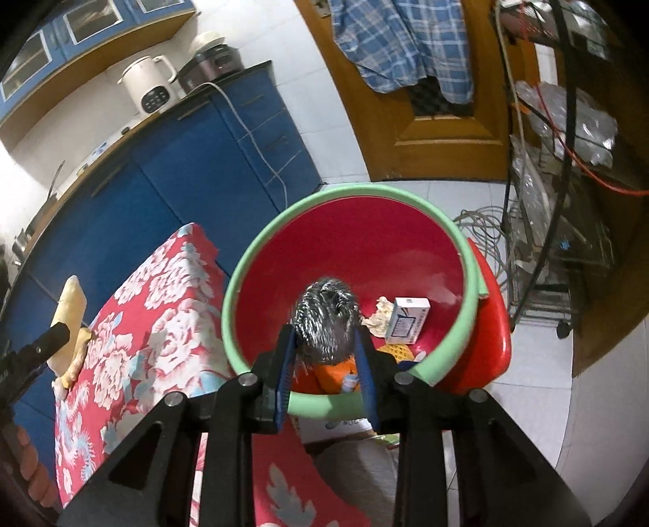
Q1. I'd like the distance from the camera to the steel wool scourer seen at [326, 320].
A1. about 12.0 cm

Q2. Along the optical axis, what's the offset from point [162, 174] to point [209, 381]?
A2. about -46.5 cm

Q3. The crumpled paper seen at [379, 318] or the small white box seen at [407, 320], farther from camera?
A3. the crumpled paper

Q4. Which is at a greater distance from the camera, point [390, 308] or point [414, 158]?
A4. point [414, 158]

